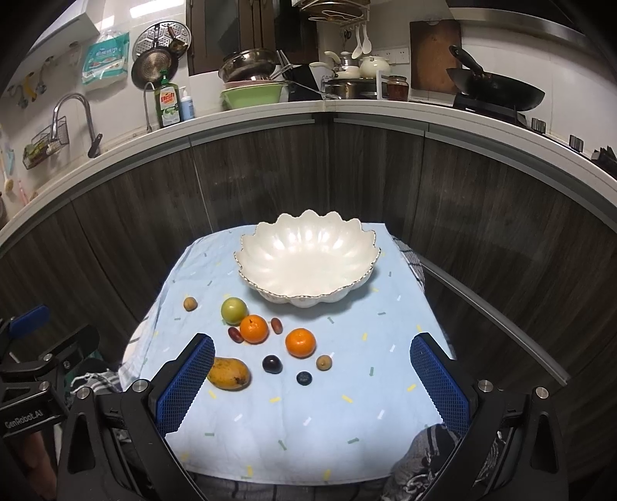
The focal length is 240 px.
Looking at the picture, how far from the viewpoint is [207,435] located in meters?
0.236

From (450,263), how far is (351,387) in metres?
0.393

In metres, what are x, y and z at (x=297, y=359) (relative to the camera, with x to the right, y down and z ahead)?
(-0.021, 0.142, 0.339)

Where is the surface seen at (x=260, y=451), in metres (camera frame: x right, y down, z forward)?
(-0.064, 0.233, 0.225)

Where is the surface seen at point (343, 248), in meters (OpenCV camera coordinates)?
(0.071, -0.037, 0.528)

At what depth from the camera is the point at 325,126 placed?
2.296 feet

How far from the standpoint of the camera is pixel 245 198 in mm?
698

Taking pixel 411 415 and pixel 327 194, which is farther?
pixel 327 194

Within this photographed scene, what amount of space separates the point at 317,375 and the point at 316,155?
68.2 centimetres

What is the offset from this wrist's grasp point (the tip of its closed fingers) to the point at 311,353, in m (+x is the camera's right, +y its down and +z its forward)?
(-0.003, 0.094, 0.206)

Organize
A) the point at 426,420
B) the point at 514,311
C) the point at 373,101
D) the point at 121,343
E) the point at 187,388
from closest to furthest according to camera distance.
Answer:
the point at 187,388
the point at 426,420
the point at 514,311
the point at 373,101
the point at 121,343

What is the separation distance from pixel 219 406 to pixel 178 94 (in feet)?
3.694

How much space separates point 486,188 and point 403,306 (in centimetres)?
28.9

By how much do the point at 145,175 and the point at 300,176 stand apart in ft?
1.614

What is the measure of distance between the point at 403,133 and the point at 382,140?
0.072 metres

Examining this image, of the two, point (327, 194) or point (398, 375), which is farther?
point (327, 194)

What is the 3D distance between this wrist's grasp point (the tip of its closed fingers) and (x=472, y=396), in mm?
90

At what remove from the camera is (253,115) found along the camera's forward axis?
21.59 inches

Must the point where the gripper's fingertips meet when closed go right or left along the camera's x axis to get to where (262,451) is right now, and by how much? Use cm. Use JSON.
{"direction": "left", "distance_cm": 6.3}

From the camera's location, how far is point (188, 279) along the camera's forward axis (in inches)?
19.28

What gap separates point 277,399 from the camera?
0.286 m

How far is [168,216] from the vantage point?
1.928 feet

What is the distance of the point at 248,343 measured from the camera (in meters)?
0.365

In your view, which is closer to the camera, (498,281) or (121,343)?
(498,281)

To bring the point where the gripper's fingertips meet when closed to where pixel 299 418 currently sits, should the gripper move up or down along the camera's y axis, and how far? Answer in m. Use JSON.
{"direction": "down", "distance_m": 0.163}

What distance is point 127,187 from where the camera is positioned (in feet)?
1.546

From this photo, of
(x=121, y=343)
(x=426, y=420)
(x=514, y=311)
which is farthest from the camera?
(x=121, y=343)
